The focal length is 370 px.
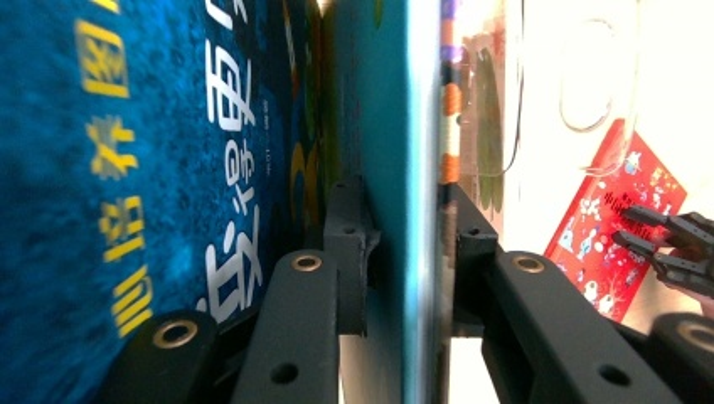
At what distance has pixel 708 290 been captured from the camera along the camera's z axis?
40.0 cm

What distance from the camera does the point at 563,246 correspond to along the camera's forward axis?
16.92 inches

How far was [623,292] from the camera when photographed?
1.582 feet

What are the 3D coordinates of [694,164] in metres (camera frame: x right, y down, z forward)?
(0.487, -0.055, 0.522)

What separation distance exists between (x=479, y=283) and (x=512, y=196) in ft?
0.628

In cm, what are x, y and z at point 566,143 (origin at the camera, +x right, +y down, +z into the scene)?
(24.5, -6.8, 42.4)

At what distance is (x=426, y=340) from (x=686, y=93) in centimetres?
63.4

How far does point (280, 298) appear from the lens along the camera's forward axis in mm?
64

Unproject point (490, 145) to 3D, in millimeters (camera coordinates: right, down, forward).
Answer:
(96, -40, 262)

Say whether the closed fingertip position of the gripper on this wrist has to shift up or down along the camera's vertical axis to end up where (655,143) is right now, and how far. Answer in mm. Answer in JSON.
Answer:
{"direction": "up", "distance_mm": 80}

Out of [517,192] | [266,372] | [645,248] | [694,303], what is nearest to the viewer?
[266,372]

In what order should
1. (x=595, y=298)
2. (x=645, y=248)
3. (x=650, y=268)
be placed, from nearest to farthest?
(x=645, y=248) < (x=595, y=298) < (x=650, y=268)

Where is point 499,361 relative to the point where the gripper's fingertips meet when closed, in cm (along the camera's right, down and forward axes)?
(1.8, 2.9, -4.0)

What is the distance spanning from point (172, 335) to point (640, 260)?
0.595 m

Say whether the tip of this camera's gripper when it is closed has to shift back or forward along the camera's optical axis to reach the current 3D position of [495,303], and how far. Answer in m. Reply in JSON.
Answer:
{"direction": "back", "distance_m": 0.037}

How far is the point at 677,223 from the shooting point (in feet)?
1.414

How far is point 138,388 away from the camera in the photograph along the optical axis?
5.0 cm

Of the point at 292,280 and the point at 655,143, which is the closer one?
the point at 292,280

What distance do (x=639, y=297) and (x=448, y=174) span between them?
1.983ft

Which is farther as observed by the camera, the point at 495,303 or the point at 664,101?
the point at 664,101

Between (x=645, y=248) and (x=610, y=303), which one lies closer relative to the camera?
(x=645, y=248)

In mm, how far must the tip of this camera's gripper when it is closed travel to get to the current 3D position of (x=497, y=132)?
178

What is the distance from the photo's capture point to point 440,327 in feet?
0.227

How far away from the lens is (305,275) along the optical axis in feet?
0.231

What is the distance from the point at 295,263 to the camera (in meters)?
0.075

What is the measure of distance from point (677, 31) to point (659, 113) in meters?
0.107

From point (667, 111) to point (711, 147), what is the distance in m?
0.118
